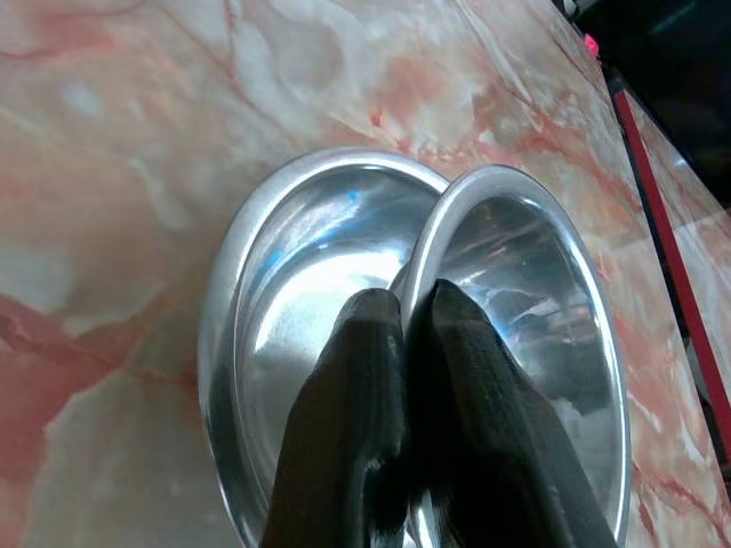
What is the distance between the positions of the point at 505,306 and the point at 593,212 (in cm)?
34.3

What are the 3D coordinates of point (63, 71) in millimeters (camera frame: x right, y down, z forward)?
(-104, -71, 157)

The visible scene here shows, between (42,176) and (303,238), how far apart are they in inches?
3.38

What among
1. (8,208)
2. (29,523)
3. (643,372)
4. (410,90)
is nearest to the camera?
(29,523)

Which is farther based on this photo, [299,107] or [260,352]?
[299,107]

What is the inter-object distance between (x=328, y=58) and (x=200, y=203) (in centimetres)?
13.9

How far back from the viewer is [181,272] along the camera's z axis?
0.504ft

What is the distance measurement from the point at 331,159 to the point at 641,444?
0.299 metres

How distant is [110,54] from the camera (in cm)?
17.1

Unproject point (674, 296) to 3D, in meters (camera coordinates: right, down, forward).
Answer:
(0.351, 0.019, 0.528)

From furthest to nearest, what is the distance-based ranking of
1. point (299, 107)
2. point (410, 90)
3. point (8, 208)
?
point (410, 90) > point (299, 107) > point (8, 208)

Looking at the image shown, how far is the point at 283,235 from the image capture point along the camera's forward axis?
171mm

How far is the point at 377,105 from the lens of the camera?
27.4cm

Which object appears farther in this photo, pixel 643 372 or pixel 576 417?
pixel 643 372

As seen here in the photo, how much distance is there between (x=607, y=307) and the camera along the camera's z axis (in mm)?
165

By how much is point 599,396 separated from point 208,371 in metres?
0.131

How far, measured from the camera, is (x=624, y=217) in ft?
1.708

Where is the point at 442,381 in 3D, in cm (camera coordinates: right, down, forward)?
(1.1, 1.5, 6.8)

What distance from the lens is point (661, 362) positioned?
1.359 ft

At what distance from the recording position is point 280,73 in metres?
0.229

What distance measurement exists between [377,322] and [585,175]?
1.586 ft

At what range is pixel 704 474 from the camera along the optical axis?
0.378 m

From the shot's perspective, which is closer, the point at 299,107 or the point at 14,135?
the point at 14,135
